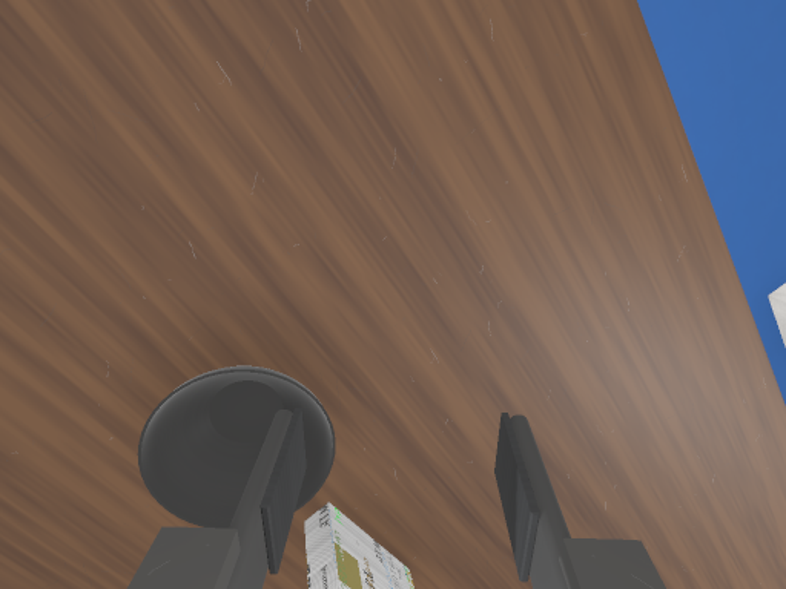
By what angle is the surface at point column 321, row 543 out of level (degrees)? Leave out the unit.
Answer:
90
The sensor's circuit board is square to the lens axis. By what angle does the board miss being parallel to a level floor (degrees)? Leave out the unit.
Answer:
22
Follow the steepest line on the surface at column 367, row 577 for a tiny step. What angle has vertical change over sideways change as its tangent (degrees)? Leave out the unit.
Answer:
90
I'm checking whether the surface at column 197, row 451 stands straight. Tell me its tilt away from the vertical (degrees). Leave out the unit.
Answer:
39
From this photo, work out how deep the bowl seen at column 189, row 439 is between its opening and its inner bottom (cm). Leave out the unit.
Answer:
3.4
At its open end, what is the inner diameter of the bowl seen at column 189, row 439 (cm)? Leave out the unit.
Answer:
7.9
